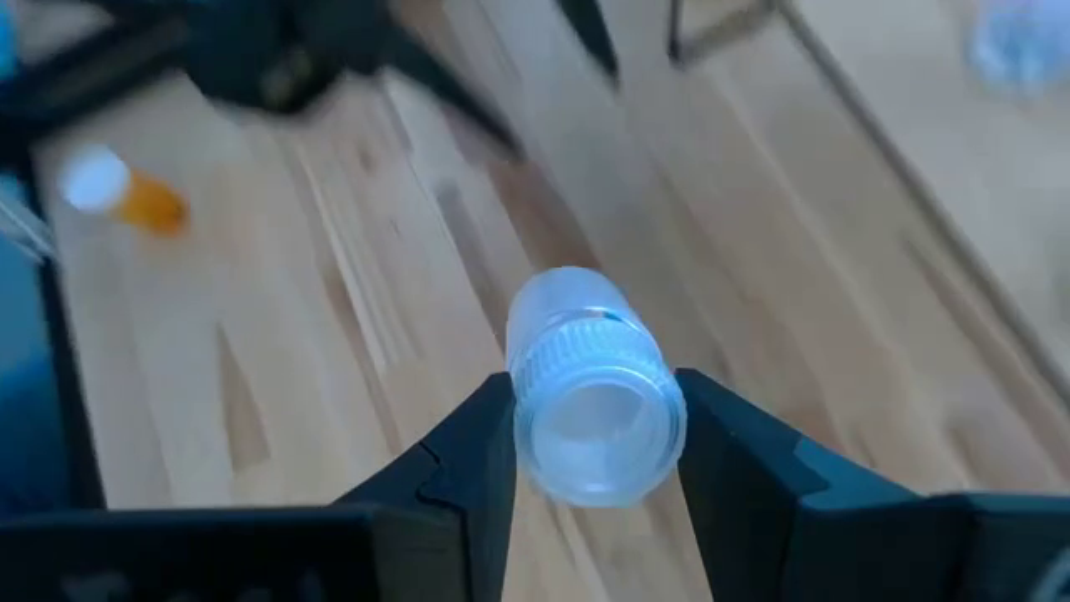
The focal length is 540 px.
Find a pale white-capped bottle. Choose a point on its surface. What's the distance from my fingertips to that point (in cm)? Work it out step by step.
Where the fingertips would meet: at (598, 395), depth ~ 10.9 cm
Pale white-capped bottle: at (589, 402), depth ~ 9.5 cm
Ahead = object depth - fingertip depth = 9.5 - 10.9 = -1.4 cm
Right of the fingertips ~ -0.3 cm
Down from the fingertips ~ -0.1 cm
Straight-line distance = sqrt(ahead**2 + right**2 + down**2) = sqrt((-1.4)**2 + (-0.3)**2 + (-0.1)**2) = 1.4 cm
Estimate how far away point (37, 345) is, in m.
0.433
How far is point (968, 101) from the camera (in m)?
0.215
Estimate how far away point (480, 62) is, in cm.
42.6
